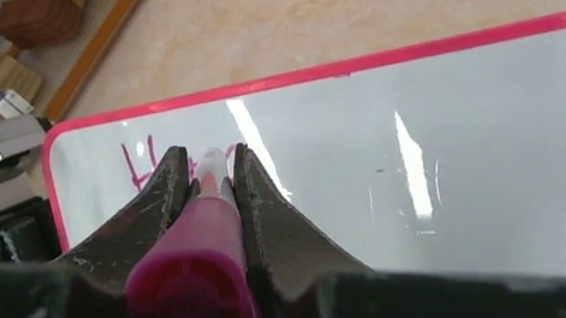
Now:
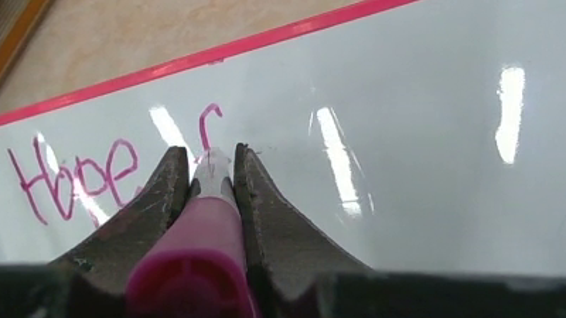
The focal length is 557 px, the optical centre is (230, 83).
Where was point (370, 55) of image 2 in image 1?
[526, 80]
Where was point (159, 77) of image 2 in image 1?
[289, 85]
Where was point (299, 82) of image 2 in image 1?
[442, 102]
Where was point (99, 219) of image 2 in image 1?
hidden
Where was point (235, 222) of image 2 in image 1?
on the gripper
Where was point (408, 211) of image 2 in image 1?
[556, 247]
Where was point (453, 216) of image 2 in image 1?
out of view
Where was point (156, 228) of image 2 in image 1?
on the gripper
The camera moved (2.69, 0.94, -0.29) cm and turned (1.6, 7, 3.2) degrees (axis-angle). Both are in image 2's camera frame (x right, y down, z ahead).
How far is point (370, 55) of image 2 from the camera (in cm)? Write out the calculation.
In image 1: (526, 80)
Lens distortion: small
Without the rotation = (526, 80) rotated by (-1.6, -7, -3.2) degrees = (443, 82)
Shift in x = 443 − 370 = 73 px
Pixels from centre = 443 − 230 = 213 px
Depth = (focal length × move right − pixels from centre × move ahead) / shift = (557 × 2.69 − 213 × (-0.29)) / 73 = (1498.33 − (-61.77)) / 73 = 1560.1 / 73 = 21.4 cm
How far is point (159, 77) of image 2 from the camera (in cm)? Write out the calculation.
In image 1: (289, 85)
Lens distortion: small
Without the rotation = (289, 85) rotated by (-1.6, -7, -3.2) degrees = (221, 99)
Shift in x = 221 − 159 = 62 px
Pixels from centre = 221 − 230 = -9 px
Depth = (focal length × move right − pixels from centre × move ahead) / shift = (557 × 2.69 − (-9) × (-0.29)) / 62 = (1498.33 − 2.61) / 62 = 1495.72 / 62 = 24.1 cm
